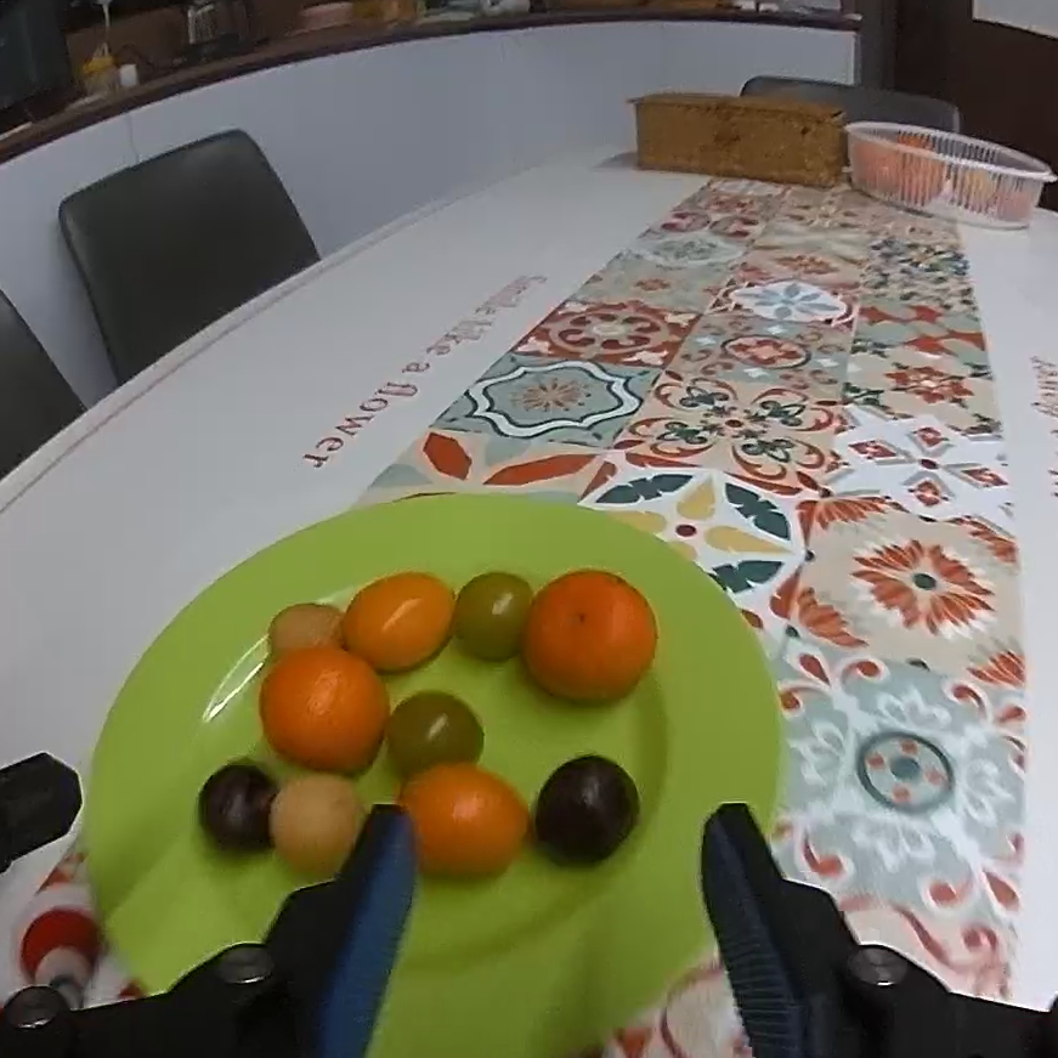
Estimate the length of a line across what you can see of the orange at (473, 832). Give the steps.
True size: about 3.1 cm
Edges: (447, 765), (490, 876)
Size in pixels = sqrt((490 - 447)^2 + (876 - 765)^2) = 119 px
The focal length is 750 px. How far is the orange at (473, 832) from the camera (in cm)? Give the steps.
Distance from the camera = focal length * true size / size in pixels = 750 * 3.1 / 119 = 19.5 cm
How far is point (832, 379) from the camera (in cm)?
38.9
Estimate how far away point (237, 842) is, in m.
0.192
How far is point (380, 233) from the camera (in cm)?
69.1
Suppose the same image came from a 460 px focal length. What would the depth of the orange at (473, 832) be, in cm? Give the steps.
Distance from the camera = focal length * true size / size in pixels = 460 * 3.1 / 119 = 12.0 cm
